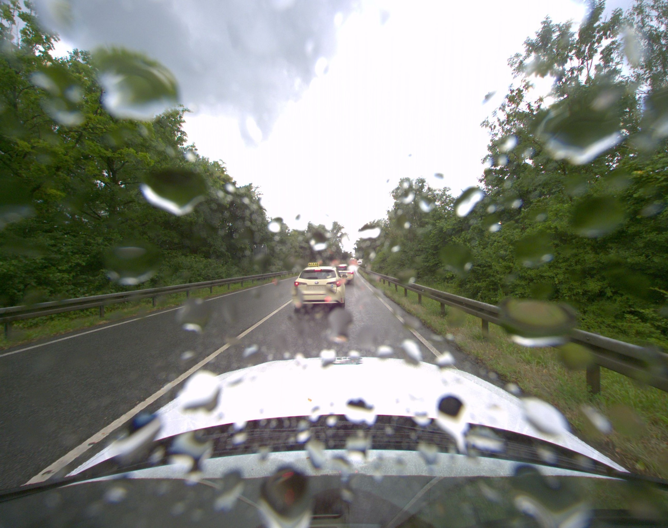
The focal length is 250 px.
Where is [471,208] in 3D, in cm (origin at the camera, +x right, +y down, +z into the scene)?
(740, -295, 1391)

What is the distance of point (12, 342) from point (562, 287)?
1312 centimetres

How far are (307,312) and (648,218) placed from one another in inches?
329

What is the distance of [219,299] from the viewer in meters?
11.3

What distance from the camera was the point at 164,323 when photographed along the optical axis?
6.61m

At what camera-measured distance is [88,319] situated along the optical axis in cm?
761

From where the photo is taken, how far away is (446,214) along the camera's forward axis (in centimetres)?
1858

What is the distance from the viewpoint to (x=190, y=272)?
1583cm

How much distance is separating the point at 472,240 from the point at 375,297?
5963 mm

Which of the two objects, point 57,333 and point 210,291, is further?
point 210,291

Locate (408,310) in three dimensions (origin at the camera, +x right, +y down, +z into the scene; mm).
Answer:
(2149, 1438, 7657)

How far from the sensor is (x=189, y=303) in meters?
10.4

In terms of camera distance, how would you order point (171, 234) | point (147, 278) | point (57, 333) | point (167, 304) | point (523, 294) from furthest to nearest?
point (171, 234) → point (147, 278) → point (167, 304) → point (523, 294) → point (57, 333)

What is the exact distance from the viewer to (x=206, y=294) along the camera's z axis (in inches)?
510

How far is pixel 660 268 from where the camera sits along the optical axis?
16.8 ft

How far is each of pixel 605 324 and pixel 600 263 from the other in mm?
1491

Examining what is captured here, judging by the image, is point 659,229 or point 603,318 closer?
point 659,229

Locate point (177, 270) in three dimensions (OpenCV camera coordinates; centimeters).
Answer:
(-975, 46, 1510)

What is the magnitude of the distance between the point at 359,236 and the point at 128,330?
5694 cm

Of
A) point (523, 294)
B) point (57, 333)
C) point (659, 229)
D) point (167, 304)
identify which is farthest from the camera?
point (167, 304)

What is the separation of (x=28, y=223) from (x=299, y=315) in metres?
9.04

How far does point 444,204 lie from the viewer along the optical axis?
18.8 meters

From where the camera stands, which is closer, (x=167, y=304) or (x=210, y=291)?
(x=167, y=304)
